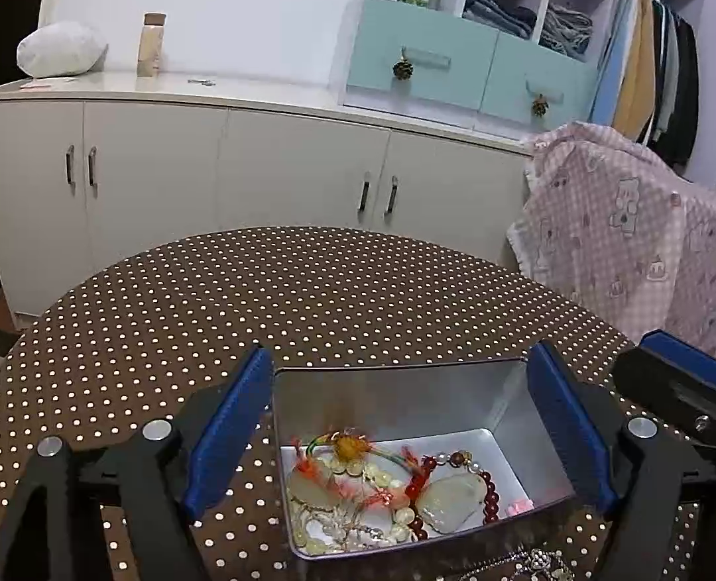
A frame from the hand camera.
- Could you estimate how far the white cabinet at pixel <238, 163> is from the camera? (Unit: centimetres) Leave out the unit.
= 87.7
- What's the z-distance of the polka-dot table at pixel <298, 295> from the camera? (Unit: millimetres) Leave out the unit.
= 351
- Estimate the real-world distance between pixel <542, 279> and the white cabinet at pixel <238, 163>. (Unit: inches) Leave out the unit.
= 33.1
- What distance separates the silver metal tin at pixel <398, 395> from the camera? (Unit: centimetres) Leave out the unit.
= 21.1
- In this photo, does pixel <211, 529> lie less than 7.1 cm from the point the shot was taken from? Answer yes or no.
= No
